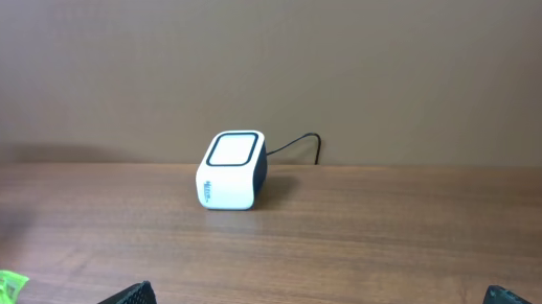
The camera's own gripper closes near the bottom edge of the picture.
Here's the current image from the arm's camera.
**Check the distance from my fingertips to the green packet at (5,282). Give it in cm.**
About 37.4 cm.

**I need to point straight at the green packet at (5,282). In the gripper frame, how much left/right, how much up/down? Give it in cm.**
Left: 29.5 cm, then down: 15.2 cm.

